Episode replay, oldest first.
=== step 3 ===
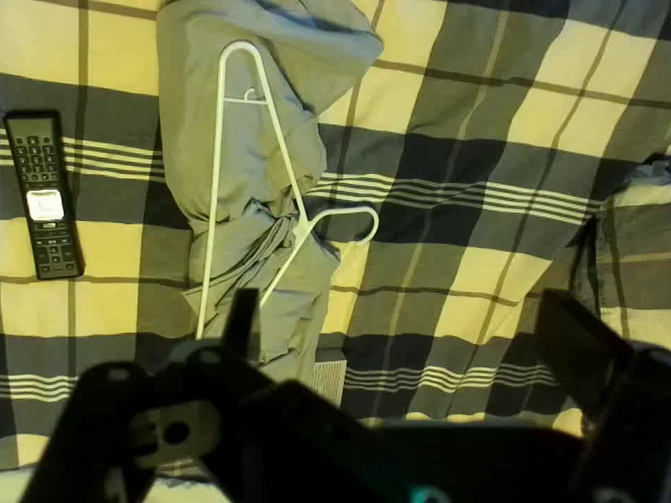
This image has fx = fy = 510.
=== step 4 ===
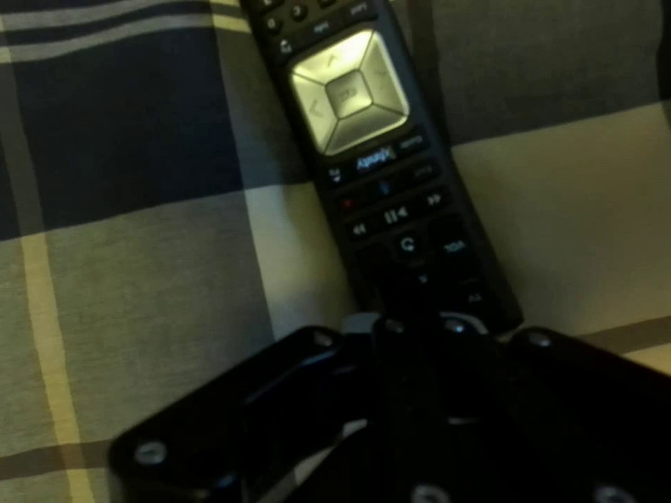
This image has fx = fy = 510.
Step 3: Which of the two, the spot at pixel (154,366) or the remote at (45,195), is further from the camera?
The spot at pixel (154,366)
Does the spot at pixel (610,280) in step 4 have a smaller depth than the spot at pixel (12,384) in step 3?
Yep
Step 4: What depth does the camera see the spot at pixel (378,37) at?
173 millimetres
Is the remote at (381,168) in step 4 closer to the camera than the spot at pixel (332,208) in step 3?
Yep
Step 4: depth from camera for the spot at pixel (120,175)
178 millimetres
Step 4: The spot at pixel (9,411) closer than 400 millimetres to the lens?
Yep
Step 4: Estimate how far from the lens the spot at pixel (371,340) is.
126 millimetres
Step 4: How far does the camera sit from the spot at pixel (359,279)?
174 millimetres
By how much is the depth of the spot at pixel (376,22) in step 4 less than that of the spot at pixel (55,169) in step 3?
357 millimetres
